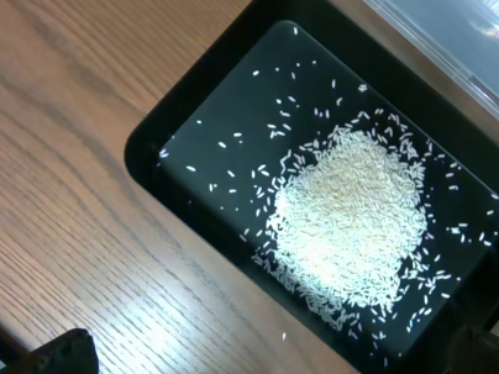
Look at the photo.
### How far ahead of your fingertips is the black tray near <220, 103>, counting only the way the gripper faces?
24.9 cm.

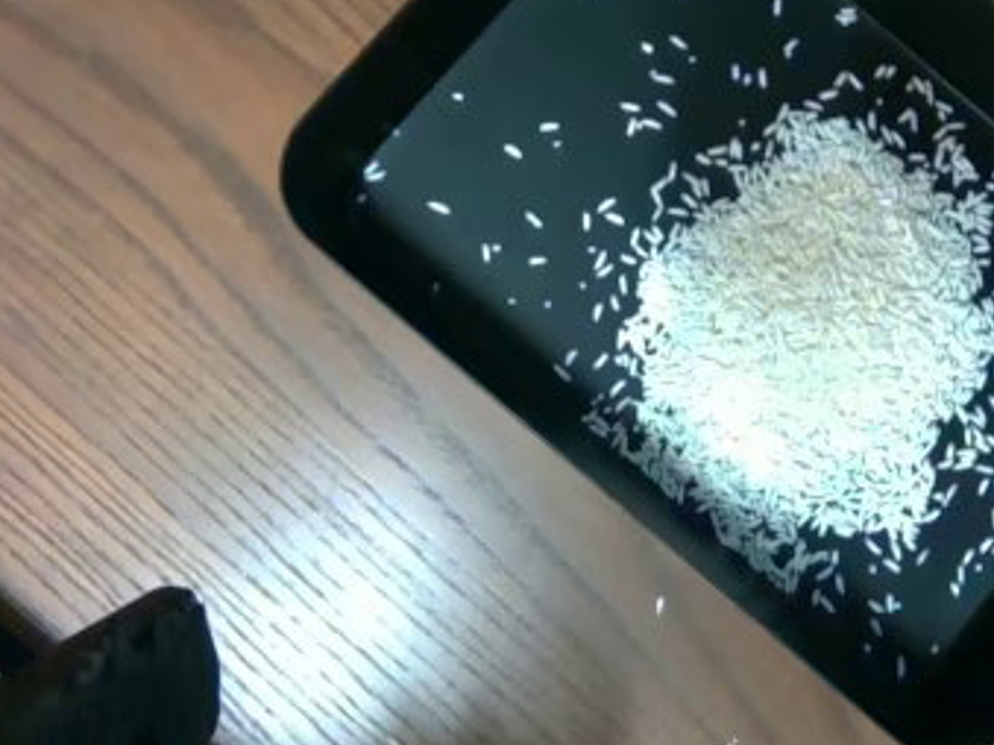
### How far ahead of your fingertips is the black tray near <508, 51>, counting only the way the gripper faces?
24.7 cm.

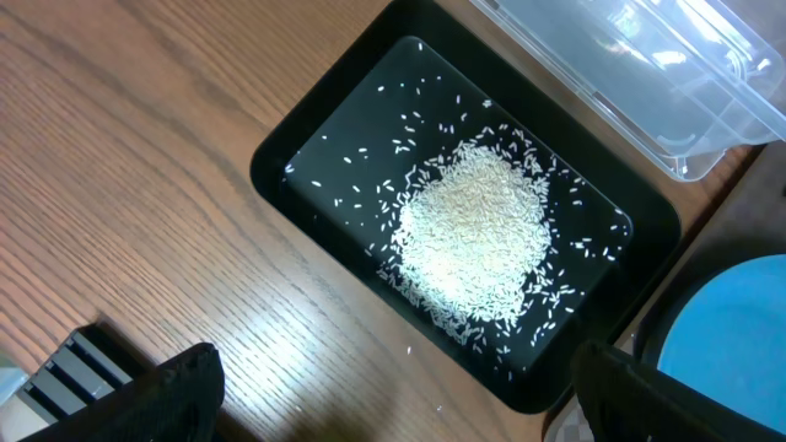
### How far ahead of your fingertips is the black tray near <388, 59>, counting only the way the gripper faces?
27.4 cm.

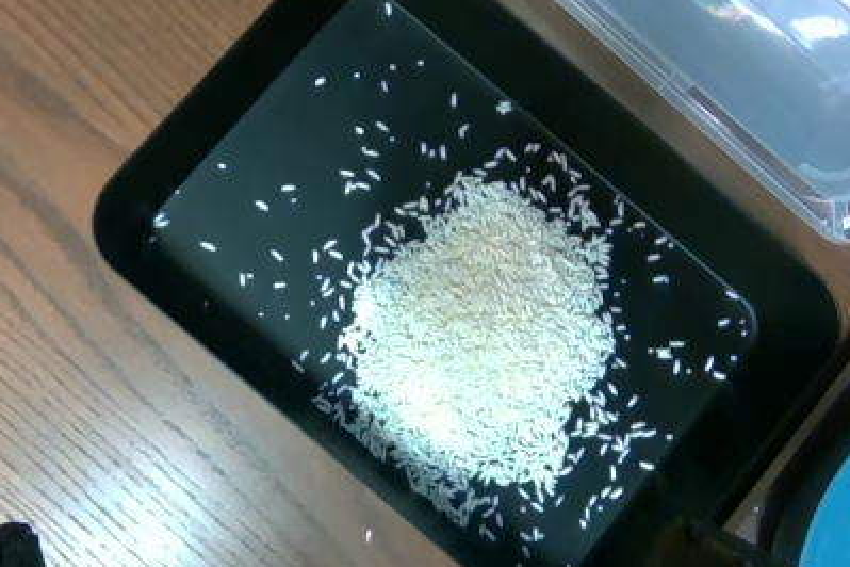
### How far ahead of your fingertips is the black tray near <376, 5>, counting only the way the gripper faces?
28.1 cm.

